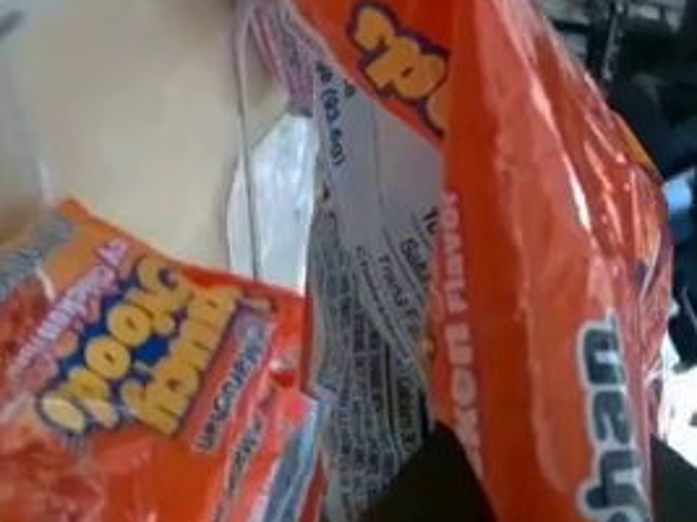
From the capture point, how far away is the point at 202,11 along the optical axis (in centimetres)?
43.3

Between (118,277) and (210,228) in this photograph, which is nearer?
(118,277)

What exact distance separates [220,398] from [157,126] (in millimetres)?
188

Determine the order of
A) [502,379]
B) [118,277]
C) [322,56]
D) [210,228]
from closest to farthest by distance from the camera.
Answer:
[502,379]
[322,56]
[118,277]
[210,228]

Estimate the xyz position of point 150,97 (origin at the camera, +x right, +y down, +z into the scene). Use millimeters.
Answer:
(-90, -74, 403)

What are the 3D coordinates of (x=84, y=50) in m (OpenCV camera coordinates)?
(-0.102, -0.081, 0.346)

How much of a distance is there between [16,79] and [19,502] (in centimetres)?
15.3

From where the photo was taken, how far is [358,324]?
0.12 metres

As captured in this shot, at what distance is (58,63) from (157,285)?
0.10 meters

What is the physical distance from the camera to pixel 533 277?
8.1 cm

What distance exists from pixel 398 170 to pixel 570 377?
4.3cm

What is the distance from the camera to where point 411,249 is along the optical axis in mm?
111

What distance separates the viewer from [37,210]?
0.34m

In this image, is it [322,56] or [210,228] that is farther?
[210,228]

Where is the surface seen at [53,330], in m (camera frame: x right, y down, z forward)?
(-0.092, 0.022, 0.273)

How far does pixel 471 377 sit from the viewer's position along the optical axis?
82mm

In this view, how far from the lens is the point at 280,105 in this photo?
569mm

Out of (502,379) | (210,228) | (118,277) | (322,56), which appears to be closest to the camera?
(502,379)

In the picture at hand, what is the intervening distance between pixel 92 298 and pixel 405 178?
19.7 centimetres

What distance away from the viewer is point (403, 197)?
11.2cm

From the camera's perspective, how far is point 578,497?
2.85 inches

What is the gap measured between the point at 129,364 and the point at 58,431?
0.03 m
